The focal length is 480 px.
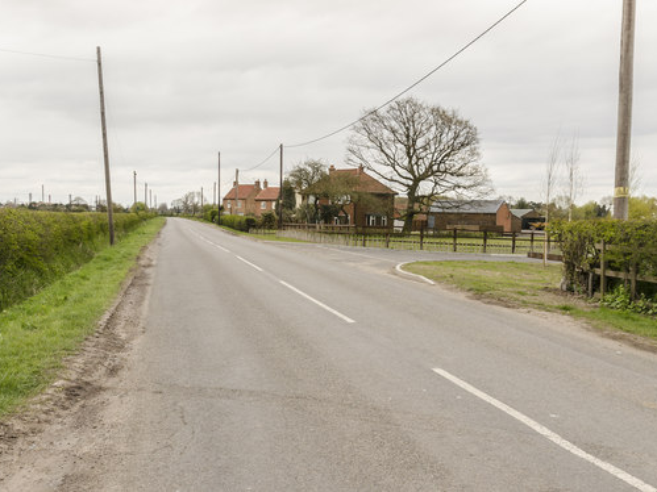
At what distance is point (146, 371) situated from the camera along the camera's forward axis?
6.16 metres

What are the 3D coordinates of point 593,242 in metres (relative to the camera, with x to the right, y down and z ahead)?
(6.13, -0.07, 10.69)

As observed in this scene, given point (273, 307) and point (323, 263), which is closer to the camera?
point (273, 307)

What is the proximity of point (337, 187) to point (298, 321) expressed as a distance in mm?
39846

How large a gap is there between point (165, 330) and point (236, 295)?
11.4 feet

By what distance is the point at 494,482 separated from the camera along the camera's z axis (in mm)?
3329

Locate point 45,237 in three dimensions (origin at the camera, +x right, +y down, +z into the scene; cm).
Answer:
(-846, -25, 1493)

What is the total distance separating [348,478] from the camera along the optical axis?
136 inches

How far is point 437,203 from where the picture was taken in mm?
49507

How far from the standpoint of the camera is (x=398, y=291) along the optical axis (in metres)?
12.4

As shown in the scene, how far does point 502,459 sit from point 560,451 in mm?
526

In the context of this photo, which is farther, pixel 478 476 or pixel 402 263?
pixel 402 263

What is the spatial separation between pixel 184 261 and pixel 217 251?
4.84m

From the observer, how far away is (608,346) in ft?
23.2

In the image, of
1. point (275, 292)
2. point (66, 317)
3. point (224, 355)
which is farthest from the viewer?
point (275, 292)

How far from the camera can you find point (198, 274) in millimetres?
15962

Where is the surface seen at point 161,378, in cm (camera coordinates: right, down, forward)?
(-199, 159, 587)

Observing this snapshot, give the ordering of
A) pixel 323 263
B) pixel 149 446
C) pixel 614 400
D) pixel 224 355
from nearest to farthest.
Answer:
pixel 149 446 → pixel 614 400 → pixel 224 355 → pixel 323 263

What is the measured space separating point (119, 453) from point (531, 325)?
7015mm

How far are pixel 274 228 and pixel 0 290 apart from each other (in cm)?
4547

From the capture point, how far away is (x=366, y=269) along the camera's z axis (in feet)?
58.8

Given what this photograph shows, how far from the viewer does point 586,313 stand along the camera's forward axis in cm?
945

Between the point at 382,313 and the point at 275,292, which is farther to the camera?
the point at 275,292
